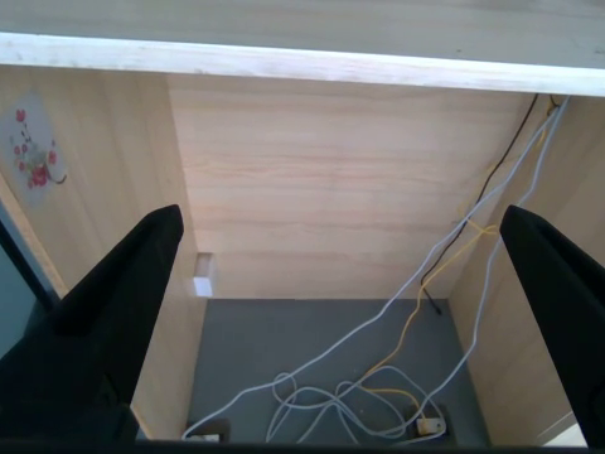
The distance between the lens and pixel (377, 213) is one hundred two centimetres.
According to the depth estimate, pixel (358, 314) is one hundred twenty-two centimetres from the camera.
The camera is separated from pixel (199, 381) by one hundred nine centimetres.
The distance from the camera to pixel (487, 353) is one hundred five centimetres.
